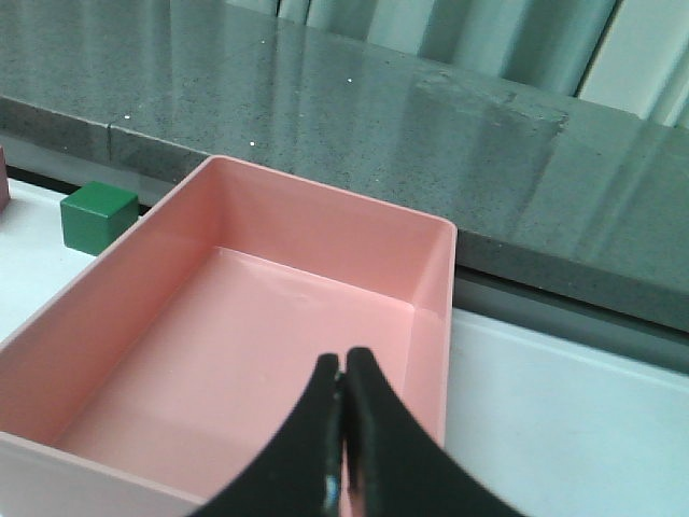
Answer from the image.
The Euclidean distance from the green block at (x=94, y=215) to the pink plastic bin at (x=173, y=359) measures 16.0 centimetres.
